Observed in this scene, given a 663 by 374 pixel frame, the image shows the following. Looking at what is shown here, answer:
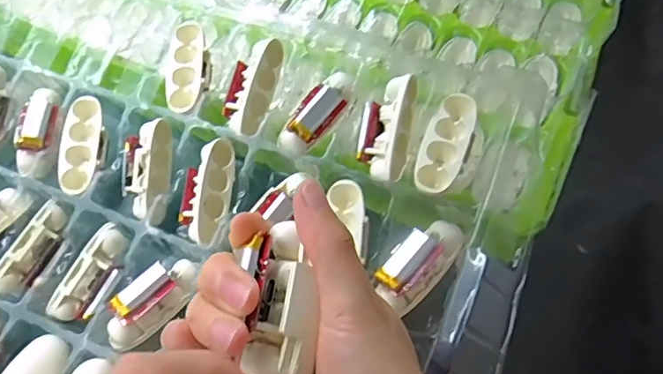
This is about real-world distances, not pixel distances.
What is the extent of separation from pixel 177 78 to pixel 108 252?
0.399 ft

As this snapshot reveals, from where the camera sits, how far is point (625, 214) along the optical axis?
4.119 ft

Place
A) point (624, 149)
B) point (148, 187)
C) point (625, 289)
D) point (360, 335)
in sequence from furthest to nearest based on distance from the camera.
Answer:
point (624, 149)
point (625, 289)
point (148, 187)
point (360, 335)

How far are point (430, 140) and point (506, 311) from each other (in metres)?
0.097

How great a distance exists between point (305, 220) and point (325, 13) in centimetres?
28.2

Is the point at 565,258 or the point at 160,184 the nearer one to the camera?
the point at 160,184

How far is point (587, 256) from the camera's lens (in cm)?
118.7

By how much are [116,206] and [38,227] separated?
0.155ft

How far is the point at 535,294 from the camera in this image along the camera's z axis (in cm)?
102.7

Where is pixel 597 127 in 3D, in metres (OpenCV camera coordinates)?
(0.667, -0.148, 1.378)

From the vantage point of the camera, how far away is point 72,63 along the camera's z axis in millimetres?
363

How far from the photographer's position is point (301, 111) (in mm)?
301

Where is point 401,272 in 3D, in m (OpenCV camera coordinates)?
(0.036, 0.045, 0.269)

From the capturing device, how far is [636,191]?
128.3 cm

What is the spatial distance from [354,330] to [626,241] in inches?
48.53

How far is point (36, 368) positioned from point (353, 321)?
18.6 centimetres

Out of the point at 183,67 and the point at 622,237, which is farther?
the point at 622,237

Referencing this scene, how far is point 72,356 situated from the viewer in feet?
0.843

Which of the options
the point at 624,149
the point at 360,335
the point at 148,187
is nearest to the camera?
the point at 360,335

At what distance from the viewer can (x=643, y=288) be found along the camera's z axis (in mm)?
1143

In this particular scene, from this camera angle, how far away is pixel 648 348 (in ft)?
3.111

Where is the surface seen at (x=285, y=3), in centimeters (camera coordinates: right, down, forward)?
(-4.0, -15.2, 42.8)

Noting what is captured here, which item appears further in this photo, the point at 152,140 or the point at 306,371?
the point at 152,140
